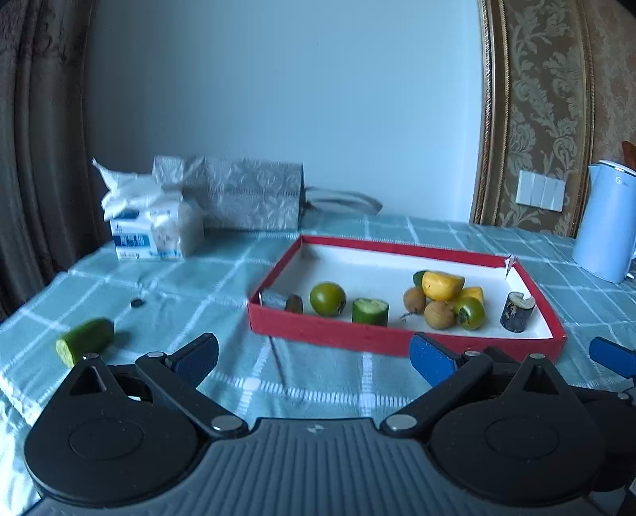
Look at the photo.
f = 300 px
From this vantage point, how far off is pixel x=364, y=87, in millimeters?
655 millimeters
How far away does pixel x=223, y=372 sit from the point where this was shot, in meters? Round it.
0.22 meters
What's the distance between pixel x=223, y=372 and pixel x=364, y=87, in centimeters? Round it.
72 centimeters
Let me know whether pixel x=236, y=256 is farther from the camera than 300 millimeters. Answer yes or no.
yes
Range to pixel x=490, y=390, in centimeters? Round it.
8 centimeters
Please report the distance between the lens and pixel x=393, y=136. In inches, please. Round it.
28 inches
